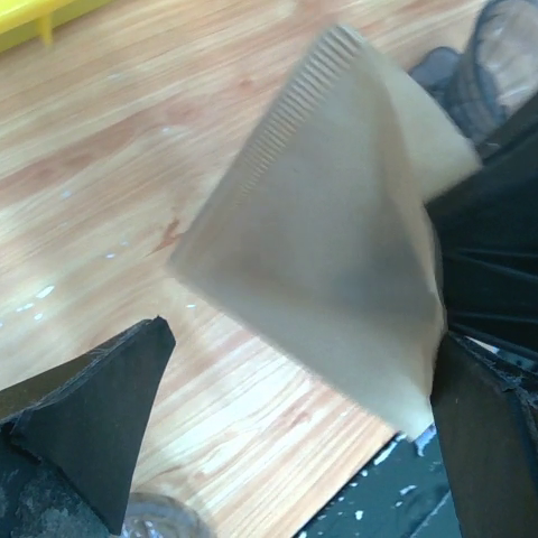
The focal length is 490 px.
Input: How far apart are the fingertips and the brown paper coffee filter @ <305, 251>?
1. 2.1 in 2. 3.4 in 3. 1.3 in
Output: 3. 1.3 in
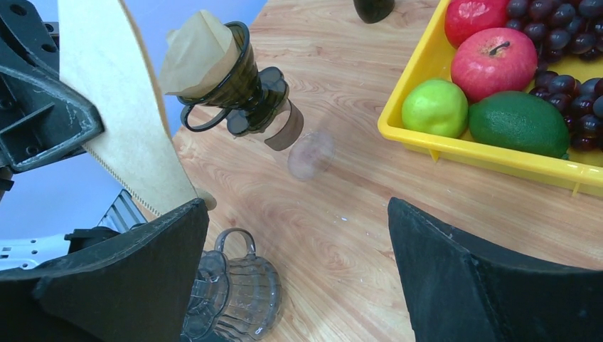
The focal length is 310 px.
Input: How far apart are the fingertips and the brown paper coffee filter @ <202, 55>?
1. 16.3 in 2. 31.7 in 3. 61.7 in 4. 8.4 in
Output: 4. 8.4 in
